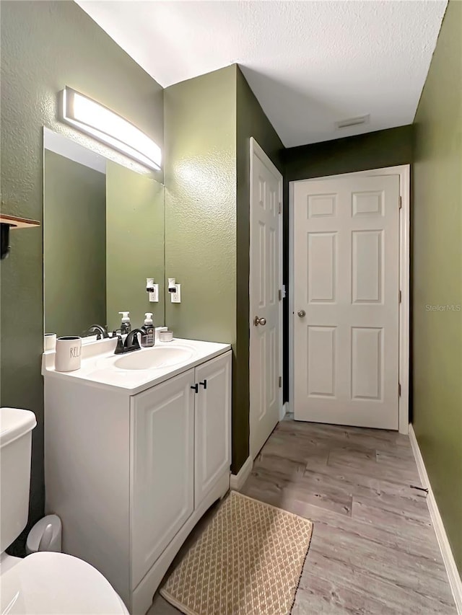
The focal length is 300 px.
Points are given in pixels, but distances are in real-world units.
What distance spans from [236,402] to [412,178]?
2106 mm

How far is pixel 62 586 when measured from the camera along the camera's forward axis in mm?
728

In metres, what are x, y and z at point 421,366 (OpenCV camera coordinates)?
(1.25, 0.39, 1.96)

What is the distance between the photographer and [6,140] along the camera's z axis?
106 cm

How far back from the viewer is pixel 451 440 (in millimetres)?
1225

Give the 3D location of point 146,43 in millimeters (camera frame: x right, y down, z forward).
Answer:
(-429, -1347, 1519)

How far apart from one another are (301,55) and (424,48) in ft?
2.06

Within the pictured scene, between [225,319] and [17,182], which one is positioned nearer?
[17,182]

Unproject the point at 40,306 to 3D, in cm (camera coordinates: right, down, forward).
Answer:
(-77, 0, 120)

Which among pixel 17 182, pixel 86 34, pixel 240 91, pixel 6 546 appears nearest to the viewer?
pixel 6 546

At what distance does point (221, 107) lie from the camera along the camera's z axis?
1681 millimetres

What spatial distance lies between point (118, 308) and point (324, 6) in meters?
1.72

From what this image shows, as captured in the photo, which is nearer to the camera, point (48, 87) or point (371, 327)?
point (48, 87)

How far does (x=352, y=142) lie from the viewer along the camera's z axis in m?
2.45

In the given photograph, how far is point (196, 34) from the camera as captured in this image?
146cm

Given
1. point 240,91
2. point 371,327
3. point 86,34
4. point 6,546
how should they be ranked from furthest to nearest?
point 371,327 > point 240,91 > point 86,34 > point 6,546

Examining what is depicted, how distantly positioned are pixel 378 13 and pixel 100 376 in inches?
78.0

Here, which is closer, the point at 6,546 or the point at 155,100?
the point at 6,546

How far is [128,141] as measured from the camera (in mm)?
1553

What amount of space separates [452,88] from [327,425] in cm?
233

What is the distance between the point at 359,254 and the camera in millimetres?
2443

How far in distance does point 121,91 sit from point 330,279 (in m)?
1.94

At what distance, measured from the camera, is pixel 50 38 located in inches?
47.7
